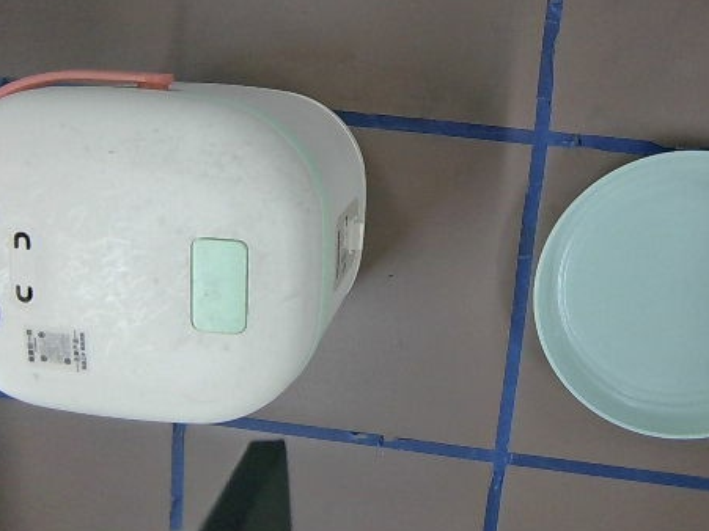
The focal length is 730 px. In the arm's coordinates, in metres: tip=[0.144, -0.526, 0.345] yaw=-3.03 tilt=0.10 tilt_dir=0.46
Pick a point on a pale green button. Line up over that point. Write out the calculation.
Pale green button: pixel (219, 261)
Spot straight below the gripper: (516, 207)
Error right in the picture ≈ -0.135 m
Error up in the picture ≈ 0.004 m
Picture right, in the arm's axes = (cos(yaw), sin(yaw)) = (cos(-3.03), sin(-3.03)) = (-0.994, -0.111)
Picture up, in the arm's axes = (-sin(yaw), cos(yaw)) = (0.111, -0.994)
Move = error right · picture right + error up · picture up = -0.135 · (-0.994, -0.111) + 0.004 · (0.111, -0.994) = (0.135, 0.011) m
New position = tip + move = (0.144, -0.526) + (0.135, 0.011) = (0.279, -0.515) m
Length of the move = √(0.135² + 0.011²) = 0.135 m
Lined up before the move (within 0.02 m)? 0.135 ≥ 0.02, so no
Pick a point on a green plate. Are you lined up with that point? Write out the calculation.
Green plate: pixel (687, 303)
Spot straight below the gripper: (516, 207)
Error right in the picture ≈ 0.117 m
Error up in the picture ≈ -0.066 m
Picture right, in the arm's axes = (cos(yaw), sin(yaw)) = (cos(-3.03), sin(-3.03)) = (-0.994, -0.111)
Picture up, in the arm's axes = (-sin(yaw), cos(yaw)) = (0.111, -0.994)
Move = error right · picture right + error up · picture up = 0.117 · (-0.994, -0.111) + (-0.066) · (0.111, -0.994) = (-0.124, 0.053) m
New position = tip + move = (0.144, -0.526) + (-0.124, 0.053) = (0.020, -0.473) m
Length of the move = √((-0.124)² + 0.053²) = 0.135 m
Lined up (within 0.02 m)? 0.135 ≥ 0.02, so no
